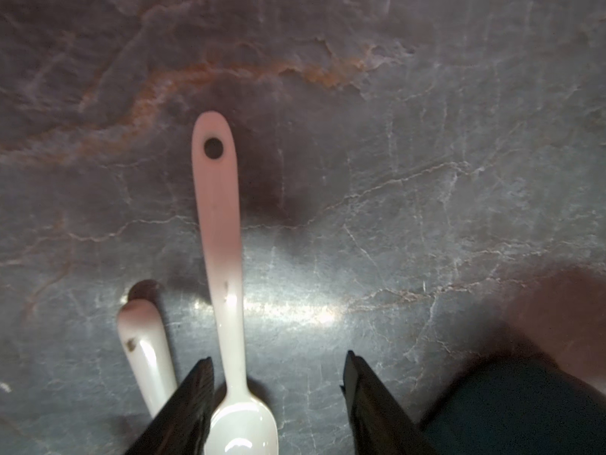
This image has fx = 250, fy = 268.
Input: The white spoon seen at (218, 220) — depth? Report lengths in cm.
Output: About 8.7 centimeters.
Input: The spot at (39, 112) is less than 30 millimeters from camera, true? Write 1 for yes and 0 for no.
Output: 0
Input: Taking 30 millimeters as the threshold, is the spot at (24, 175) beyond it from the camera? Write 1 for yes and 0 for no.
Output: 1
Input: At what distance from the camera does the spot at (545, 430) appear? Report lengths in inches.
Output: About 5.4 inches.
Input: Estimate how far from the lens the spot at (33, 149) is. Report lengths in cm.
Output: About 7.3 centimeters.
